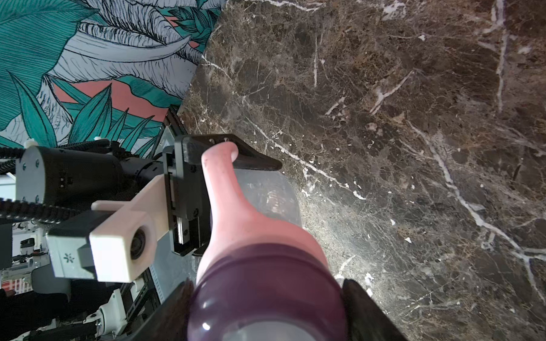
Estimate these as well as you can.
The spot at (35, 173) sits 6.0 in from the camera.
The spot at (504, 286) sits 9.5 in from the camera.
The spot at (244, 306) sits 2.7 in from the camera.
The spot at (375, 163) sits 12.7 in from the camera.
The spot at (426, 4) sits 11.5 in from the camera.
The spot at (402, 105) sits 12.0 in from the camera.
